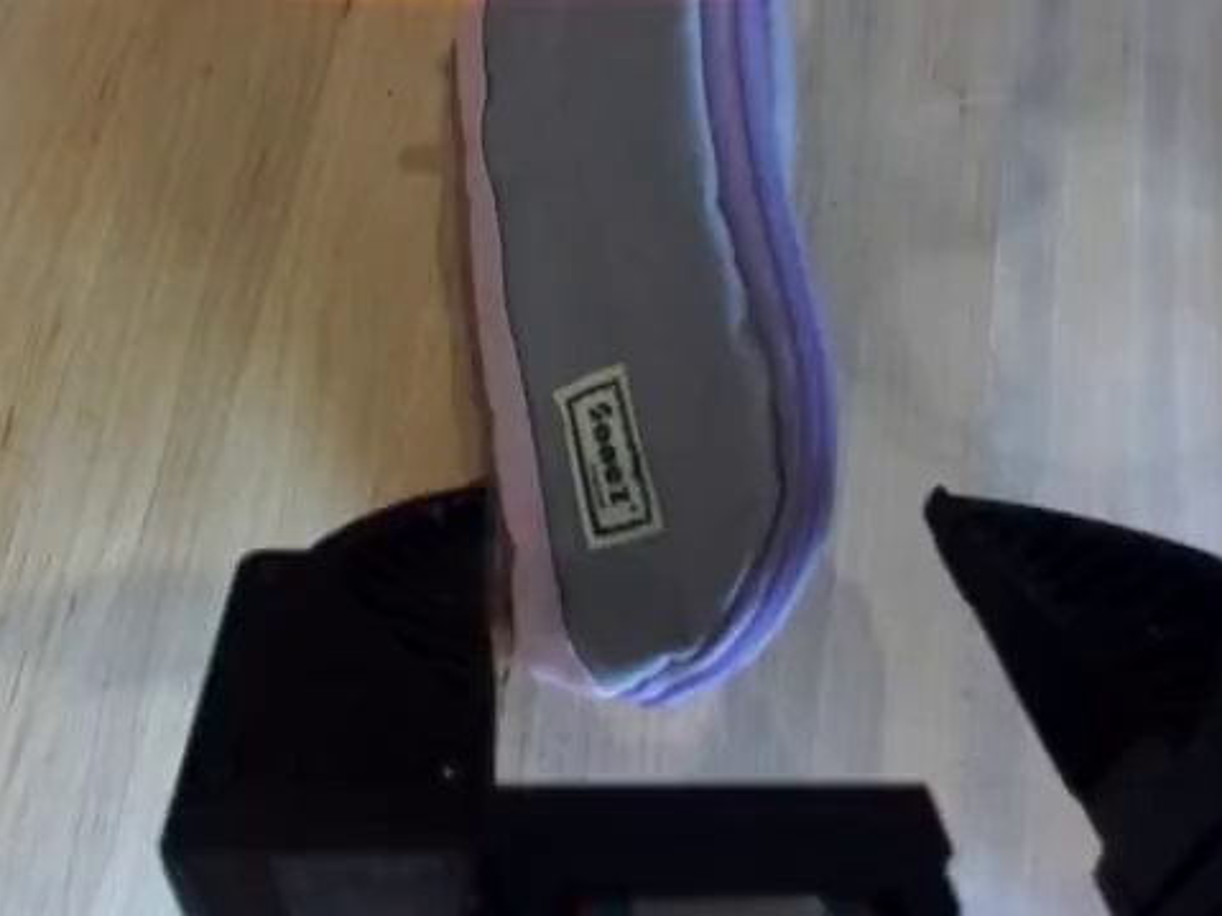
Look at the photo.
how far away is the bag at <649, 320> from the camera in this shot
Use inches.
Estimated at 8.0in.
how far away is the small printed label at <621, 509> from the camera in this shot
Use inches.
Estimated at 8.3in.
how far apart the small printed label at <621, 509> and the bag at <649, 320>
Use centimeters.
It comes to 4.3cm.
